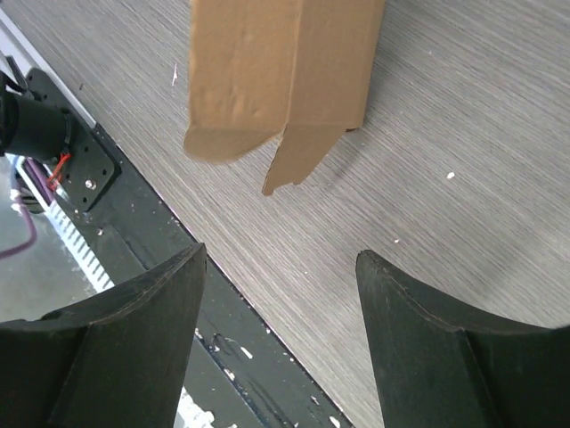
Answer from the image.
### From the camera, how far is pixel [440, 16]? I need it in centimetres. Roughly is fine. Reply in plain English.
From the lens, pixel [440, 16] is about 26 cm away.

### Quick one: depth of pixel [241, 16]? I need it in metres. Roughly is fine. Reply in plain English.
From where the picture was taken, pixel [241, 16] is about 0.15 m away.

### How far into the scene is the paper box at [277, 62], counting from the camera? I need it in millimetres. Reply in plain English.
The distance from the camera to the paper box at [277, 62] is 165 mm.

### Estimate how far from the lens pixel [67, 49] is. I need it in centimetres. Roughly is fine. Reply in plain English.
The camera sees pixel [67, 49] at a depth of 42 cm.

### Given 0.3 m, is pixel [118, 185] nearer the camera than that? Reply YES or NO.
NO

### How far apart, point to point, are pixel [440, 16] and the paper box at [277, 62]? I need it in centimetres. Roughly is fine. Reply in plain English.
Pixel [440, 16] and the paper box at [277, 62] sit about 17 cm from each other.

